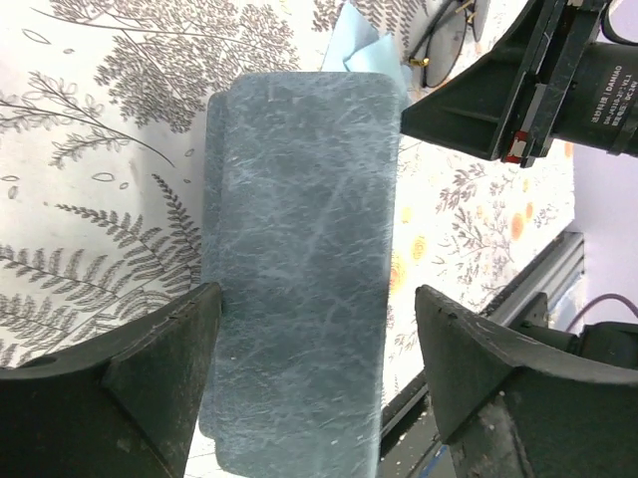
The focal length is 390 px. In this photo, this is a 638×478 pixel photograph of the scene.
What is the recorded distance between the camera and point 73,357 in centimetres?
7.7

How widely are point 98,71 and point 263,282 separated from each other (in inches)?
4.82

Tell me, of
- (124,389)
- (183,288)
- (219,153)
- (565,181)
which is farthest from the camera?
(565,181)

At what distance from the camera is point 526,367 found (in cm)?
7.1

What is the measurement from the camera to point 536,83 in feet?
0.72

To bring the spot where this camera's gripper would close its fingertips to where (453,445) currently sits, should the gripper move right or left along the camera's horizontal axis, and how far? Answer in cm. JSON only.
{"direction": "right", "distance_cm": 3.9}

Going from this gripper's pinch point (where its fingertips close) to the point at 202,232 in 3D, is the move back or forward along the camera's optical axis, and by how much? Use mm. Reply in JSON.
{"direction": "forward", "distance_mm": 23}

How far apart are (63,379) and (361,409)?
0.11 m

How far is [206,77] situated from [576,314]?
2.456 ft

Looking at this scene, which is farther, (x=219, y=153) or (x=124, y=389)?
(x=219, y=153)

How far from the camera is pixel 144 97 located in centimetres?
18.5

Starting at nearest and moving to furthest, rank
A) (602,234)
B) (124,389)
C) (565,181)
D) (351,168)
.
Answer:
1. (124,389)
2. (351,168)
3. (565,181)
4. (602,234)

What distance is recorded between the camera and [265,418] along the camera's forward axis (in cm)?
14.8

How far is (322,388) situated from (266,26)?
0.20 meters

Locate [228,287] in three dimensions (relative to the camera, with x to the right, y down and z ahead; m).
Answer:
(-0.035, 0.017, 0.148)

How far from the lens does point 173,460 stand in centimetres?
10.5

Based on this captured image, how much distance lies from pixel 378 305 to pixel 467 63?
336mm

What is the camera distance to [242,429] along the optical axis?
0.15m

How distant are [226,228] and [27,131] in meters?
0.09

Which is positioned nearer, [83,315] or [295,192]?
[295,192]

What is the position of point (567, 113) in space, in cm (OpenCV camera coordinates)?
(14.3, -7.5, 22.2)

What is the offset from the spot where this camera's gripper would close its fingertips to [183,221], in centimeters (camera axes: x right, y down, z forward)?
(-6.9, -3.0, 5.3)

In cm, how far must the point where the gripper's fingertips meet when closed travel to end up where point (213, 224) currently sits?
5.5

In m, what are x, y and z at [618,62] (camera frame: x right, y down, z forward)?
(0.159, -0.096, 0.205)

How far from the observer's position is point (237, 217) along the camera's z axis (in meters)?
0.15

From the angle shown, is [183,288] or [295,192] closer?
[295,192]

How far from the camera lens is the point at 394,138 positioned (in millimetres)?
144
